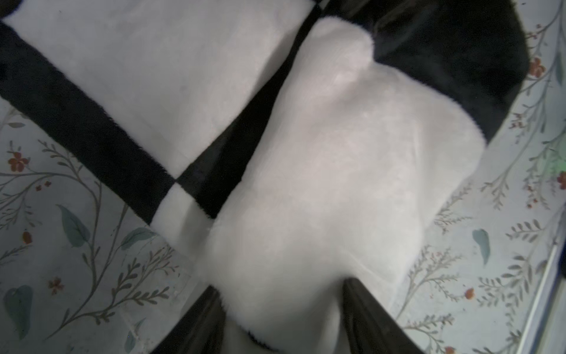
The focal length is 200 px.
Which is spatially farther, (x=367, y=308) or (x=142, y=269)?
(x=142, y=269)

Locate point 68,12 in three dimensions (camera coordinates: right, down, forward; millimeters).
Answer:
(-145, -104, 134)

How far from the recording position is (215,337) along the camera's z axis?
77mm

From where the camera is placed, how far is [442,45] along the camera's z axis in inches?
4.62

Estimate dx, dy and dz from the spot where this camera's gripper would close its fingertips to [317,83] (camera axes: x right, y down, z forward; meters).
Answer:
(0.018, -0.094, 0.004)

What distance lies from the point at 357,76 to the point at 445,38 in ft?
0.209

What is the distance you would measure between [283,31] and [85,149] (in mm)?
150

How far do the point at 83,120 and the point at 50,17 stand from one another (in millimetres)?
71

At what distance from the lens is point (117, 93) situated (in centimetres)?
13.4

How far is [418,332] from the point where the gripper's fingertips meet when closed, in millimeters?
133

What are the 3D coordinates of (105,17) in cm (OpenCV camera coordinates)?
(-12.4, -10.4, 13.8)

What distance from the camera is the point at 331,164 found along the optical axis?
9.3 centimetres

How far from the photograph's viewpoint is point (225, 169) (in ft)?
0.464

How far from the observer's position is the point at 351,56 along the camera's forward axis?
0.347ft

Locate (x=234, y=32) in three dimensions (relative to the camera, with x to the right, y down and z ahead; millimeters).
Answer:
(-34, -96, 142)

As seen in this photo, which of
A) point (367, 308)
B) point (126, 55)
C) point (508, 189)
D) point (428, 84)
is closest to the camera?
point (367, 308)

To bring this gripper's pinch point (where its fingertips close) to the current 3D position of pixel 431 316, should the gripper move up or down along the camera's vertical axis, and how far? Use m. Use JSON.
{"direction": "down", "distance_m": 0.050}

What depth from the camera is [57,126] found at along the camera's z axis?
0.126 m

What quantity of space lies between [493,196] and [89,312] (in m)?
0.314

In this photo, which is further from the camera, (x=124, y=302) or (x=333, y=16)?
(x=124, y=302)

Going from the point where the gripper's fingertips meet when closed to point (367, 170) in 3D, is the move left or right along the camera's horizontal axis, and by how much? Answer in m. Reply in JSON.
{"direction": "right", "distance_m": 0.041}

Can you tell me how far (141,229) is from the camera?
14.3 centimetres

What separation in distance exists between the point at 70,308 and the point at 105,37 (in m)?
0.177

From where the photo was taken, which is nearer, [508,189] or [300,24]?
[300,24]

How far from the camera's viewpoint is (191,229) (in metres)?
0.134

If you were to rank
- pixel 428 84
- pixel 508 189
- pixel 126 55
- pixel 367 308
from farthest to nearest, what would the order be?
1. pixel 508 189
2. pixel 126 55
3. pixel 428 84
4. pixel 367 308

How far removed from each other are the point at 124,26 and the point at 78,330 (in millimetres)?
200
